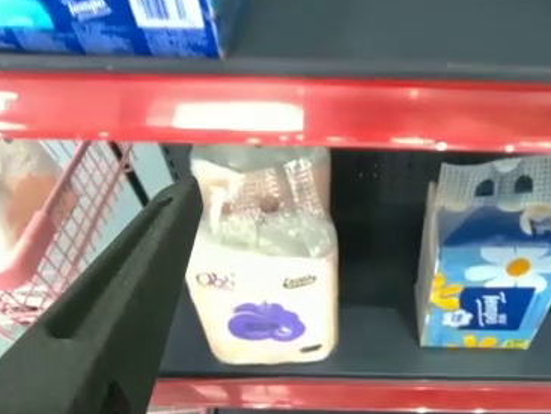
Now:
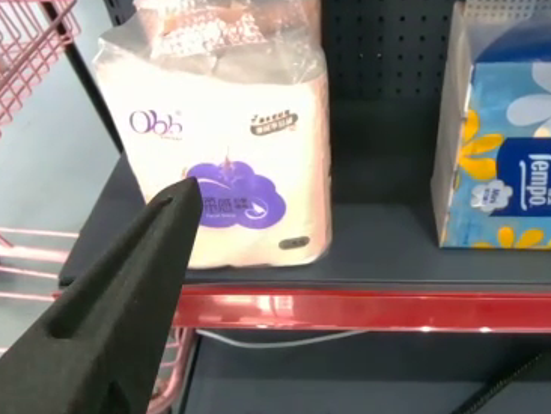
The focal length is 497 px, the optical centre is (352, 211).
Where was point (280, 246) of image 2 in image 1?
[300, 350]
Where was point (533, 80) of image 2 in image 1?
[482, 257]
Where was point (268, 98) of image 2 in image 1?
[296, 266]
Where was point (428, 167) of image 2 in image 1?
[413, 272]
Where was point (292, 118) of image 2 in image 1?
[312, 278]
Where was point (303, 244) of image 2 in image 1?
[317, 348]
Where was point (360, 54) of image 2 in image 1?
[360, 175]
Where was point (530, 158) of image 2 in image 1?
[483, 298]
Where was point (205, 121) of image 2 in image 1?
[251, 280]
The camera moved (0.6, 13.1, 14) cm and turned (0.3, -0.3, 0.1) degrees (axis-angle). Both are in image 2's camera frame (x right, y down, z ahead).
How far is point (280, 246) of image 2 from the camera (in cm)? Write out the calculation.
Same point in image 1: (300, 350)
Lens distortion: small
Without the rotation = (300, 350) rotated by (-0.3, 0.3, -0.1) degrees = (303, 353)
Parallax in y = 353 − 246 = 107 px
Pixels from centre = 353 − 211 = 142 px
Depth = (focal length × move down − pixels from centre × move ahead) / parallax = (497 × 13.1 − 142 × 14) / 107 = (6510.7 − 1988) / 107 = 4522.7 / 107 = 42.3 cm
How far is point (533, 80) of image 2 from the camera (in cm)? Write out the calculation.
Same point in image 1: (482, 257)
Lens distortion: small
Without the rotation = (482, 257) rotated by (-0.3, 0.3, -0.1) degrees = (485, 259)
Parallax in y = 259 − 80 = 179 px
Pixels from centre = 259 − 211 = 48 px
Depth = (focal length × move down − pixels from centre × move ahead) / parallax = (497 × 13.1 − 48 × 14) / 179 = (6510.7 − 672) / 179 = 5838.7 / 179 = 32.6 cm
